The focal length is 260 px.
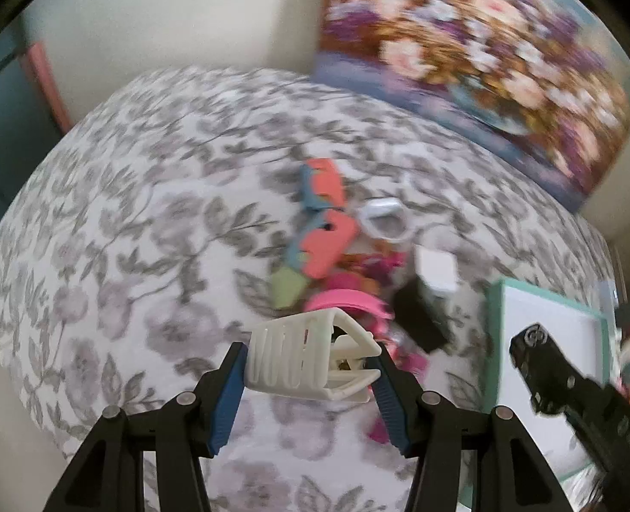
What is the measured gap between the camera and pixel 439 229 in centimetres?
26.8

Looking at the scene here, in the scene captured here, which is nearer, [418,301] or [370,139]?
[418,301]

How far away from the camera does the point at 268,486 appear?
14.3cm

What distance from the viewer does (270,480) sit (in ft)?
0.480

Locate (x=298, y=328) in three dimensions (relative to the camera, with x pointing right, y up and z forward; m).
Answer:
(-0.006, -0.026, 0.091)

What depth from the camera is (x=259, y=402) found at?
0.178 metres

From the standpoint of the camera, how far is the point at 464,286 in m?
0.240

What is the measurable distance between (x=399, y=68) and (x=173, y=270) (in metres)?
0.440

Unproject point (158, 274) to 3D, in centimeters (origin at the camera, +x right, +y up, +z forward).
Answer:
(-14.9, -1.5, 22.0)

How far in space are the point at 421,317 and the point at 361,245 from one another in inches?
3.76

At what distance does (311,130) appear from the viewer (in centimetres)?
33.1

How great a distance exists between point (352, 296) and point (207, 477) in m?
0.188

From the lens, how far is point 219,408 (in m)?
0.067

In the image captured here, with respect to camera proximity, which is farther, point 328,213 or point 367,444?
point 328,213

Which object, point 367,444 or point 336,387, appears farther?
point 367,444

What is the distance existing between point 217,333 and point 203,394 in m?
0.137

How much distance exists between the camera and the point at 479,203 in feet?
0.978
